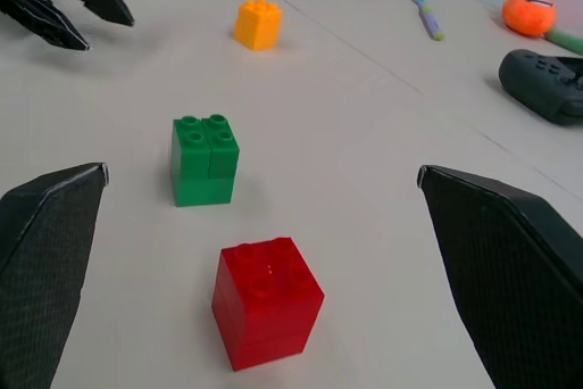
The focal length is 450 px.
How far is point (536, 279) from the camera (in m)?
0.064
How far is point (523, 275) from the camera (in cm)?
6.7
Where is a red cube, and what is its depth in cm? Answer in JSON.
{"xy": [268, 295], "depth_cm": 16.5}
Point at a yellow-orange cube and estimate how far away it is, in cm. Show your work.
Position in the image: (260, 16)
Endpoints: (237, 19), (278, 28)
Apparent size = sqrt((278 - 237)**2 + (28 - 19)**2) = 42 px
Actual size ~ 4.2 cm
Distance = focal length * actual size / apparent size = 450 * 4.2 / 42 = 45.0 cm
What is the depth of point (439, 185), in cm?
9.2
